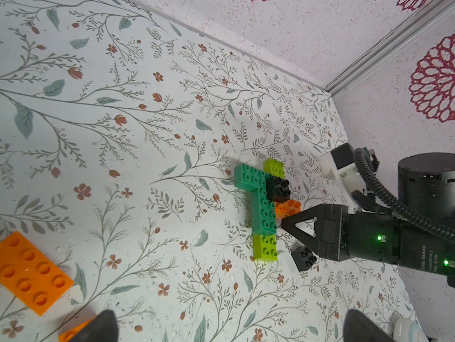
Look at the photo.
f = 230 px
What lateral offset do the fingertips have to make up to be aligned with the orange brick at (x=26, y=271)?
17.7 cm to the left
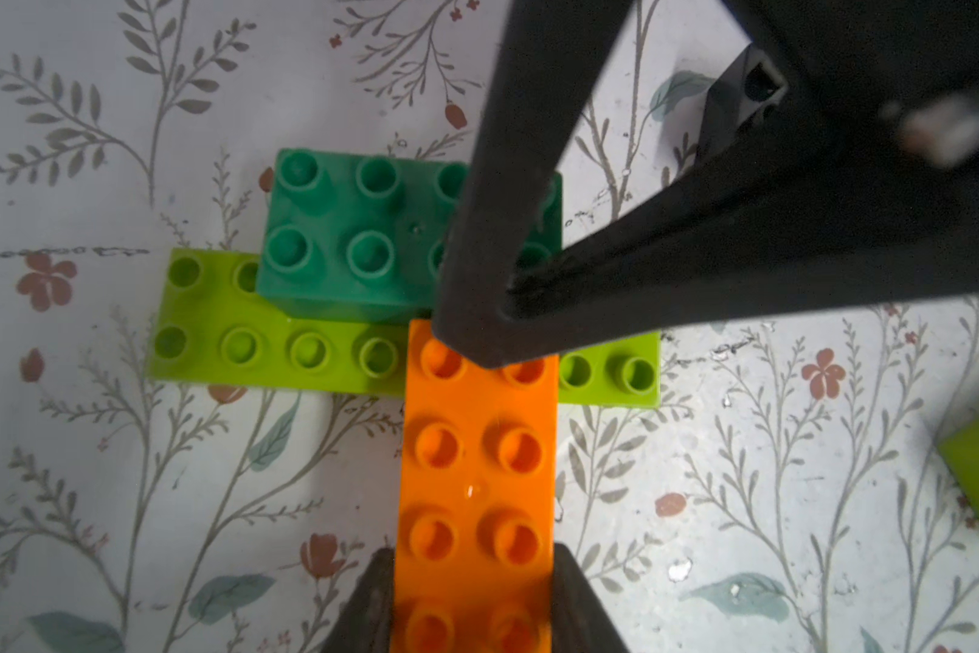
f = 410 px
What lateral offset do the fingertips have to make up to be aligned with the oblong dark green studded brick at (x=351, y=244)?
2.7 cm to the left
